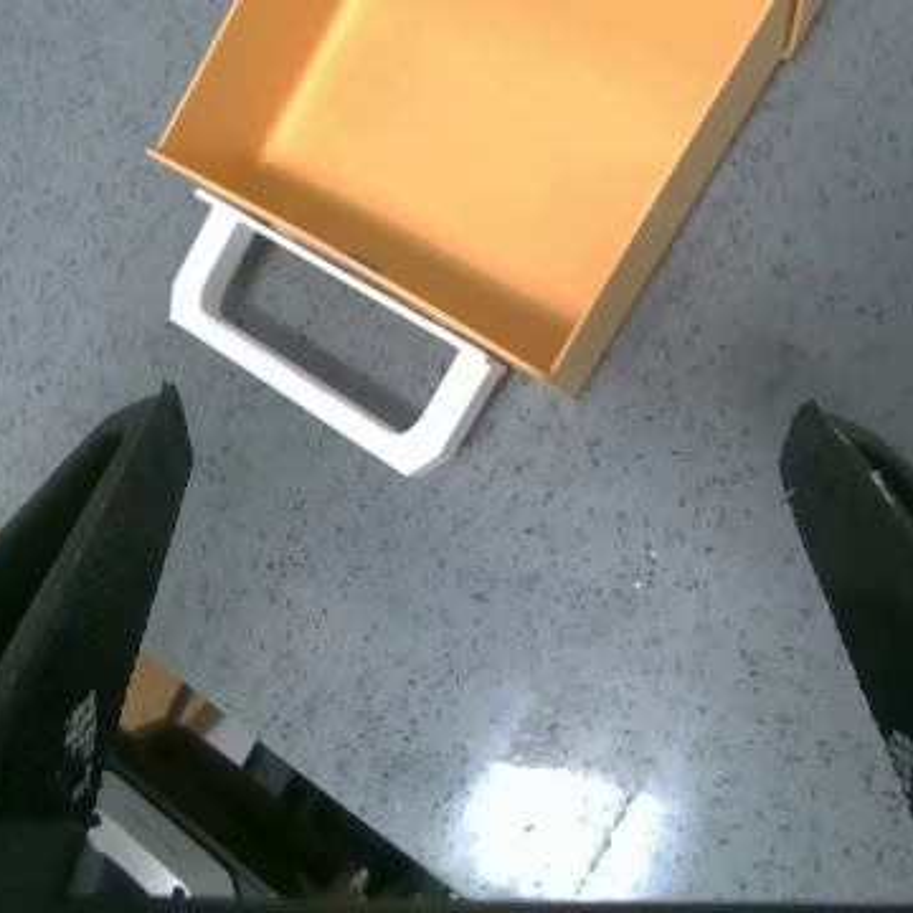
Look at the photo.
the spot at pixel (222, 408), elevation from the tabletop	0.0 in
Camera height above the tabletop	13.1 in
